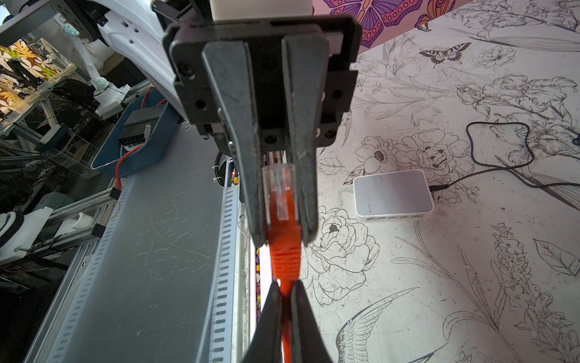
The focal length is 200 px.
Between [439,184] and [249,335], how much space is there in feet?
1.173

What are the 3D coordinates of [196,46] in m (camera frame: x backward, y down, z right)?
(-0.091, -0.054, -0.039)

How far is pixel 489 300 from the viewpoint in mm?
230

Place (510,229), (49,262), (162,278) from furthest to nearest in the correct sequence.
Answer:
(49,262) > (162,278) > (510,229)

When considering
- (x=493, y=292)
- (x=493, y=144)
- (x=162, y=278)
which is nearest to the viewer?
(x=493, y=292)

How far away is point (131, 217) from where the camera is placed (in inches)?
21.58

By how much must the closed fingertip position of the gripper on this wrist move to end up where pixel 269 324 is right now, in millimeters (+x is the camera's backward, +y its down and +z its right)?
(26, -4, -4)

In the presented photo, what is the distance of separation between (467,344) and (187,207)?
1.690 ft

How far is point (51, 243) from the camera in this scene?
599 millimetres

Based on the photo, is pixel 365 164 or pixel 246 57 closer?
pixel 246 57

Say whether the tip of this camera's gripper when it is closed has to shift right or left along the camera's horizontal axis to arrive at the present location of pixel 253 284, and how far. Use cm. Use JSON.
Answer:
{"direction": "left", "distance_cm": 5.0}

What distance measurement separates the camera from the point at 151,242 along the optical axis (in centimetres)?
47.3

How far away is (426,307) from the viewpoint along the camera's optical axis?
0.246 m

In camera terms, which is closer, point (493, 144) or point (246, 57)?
point (246, 57)

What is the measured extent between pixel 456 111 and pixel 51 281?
48.44 inches

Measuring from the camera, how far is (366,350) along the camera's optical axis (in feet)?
0.810

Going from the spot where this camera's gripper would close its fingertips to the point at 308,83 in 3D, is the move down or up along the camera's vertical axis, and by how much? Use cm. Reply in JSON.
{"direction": "up", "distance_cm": 8.5}

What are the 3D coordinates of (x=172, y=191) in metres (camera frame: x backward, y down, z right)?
(-0.541, 0.036, -0.296)

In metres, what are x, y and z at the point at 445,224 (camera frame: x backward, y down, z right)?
(-0.283, 0.062, 0.223)

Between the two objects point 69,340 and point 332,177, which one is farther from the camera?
point 69,340

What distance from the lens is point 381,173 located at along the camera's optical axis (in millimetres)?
333

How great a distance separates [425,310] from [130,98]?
1.319 m

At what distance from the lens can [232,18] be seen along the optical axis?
0.340ft

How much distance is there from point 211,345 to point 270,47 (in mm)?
385

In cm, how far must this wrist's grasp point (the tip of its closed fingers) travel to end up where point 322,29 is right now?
12.5

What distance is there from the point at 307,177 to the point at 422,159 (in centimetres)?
35.2

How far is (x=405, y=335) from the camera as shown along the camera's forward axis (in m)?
0.241
